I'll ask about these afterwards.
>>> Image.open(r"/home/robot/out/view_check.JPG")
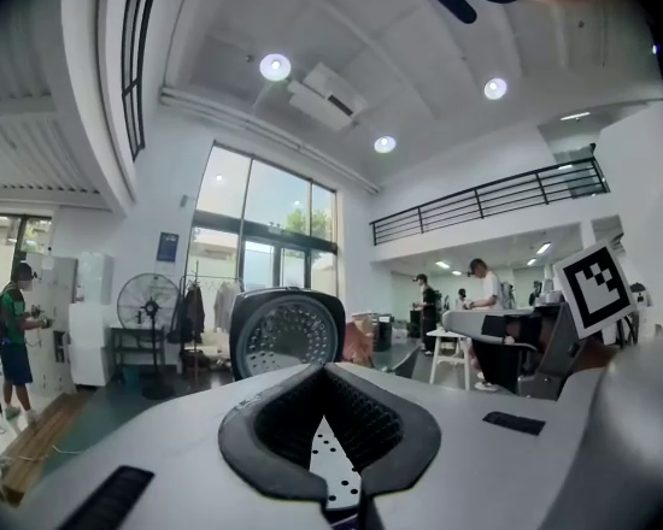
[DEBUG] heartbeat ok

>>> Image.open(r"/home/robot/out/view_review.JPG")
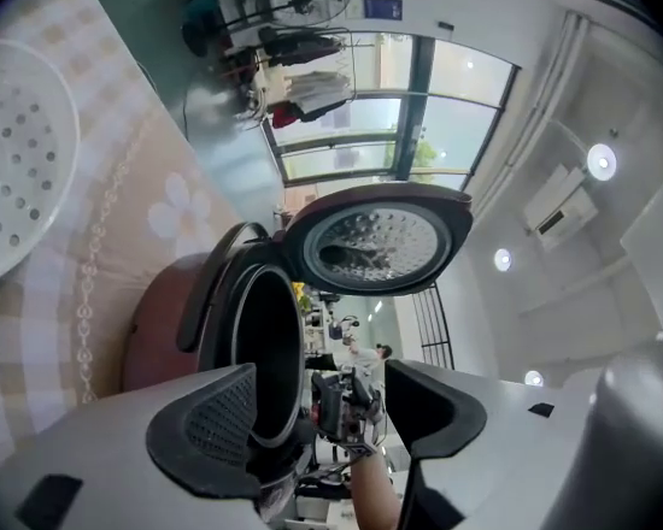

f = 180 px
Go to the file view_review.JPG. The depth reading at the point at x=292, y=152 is 3.1 metres.
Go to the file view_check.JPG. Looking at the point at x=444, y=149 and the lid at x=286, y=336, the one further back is the point at x=444, y=149.
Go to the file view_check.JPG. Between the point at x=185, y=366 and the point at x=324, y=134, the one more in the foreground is the point at x=185, y=366.
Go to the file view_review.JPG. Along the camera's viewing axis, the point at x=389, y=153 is 3.3 metres out.
